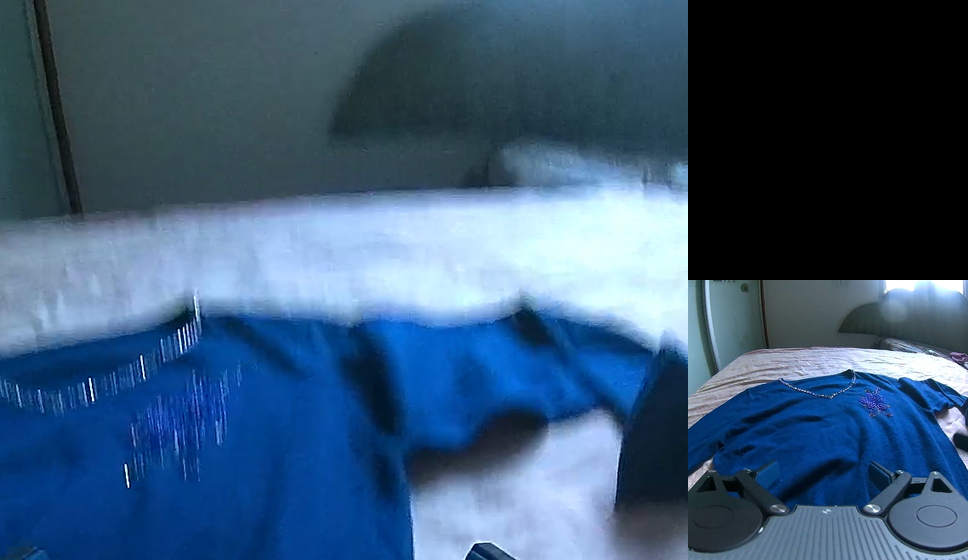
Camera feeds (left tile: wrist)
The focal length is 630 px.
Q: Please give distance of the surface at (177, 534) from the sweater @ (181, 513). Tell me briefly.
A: approx 1.2 cm
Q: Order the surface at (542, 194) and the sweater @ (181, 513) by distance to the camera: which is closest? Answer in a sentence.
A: Pretty sure it's the sweater @ (181, 513).
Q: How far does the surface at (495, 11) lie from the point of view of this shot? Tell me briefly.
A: Roughly 139.6 cm.
